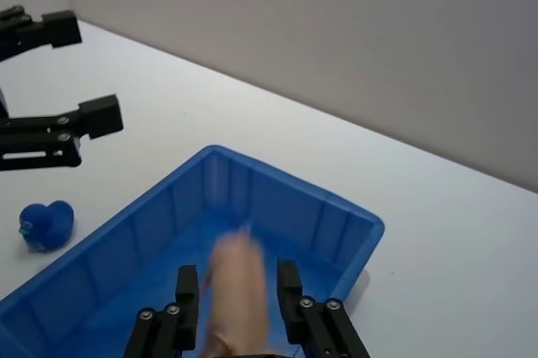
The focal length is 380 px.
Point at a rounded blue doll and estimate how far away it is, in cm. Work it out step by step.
Position in the image: (47, 225)
Endpoints: (44, 205), (50, 251)
Span in the image = sqrt((50 - 44)^2 + (251 - 205)^2) = 46 px
True span: about 4.5 cm
Depth = focal length * true span / span in the image = 380 * 4.5 / 46 = 37.2 cm
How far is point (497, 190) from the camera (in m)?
0.44
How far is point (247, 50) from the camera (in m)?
0.61
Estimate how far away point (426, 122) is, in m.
0.49
